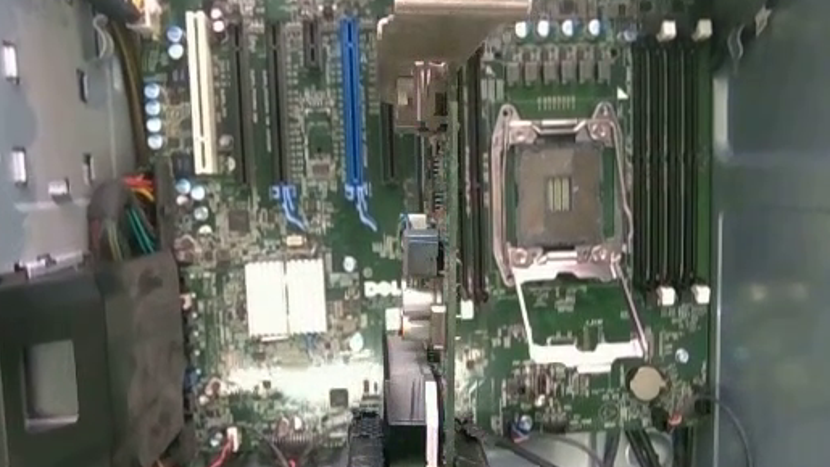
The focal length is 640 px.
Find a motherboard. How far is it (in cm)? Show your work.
Pixel: (581, 103)
Opposite edges: (175, 197), (710, 152)
Apparent span = √((710 - 175)² + (197 - 152)²) = 537 px
Physical span ≈ 30.5 cm
Depth = focal length × physical span / apparent span = 640 × 30.5 / 537 = 36.4 cm
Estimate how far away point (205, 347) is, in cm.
36.6
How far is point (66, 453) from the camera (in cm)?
23.7
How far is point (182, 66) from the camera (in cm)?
34.9
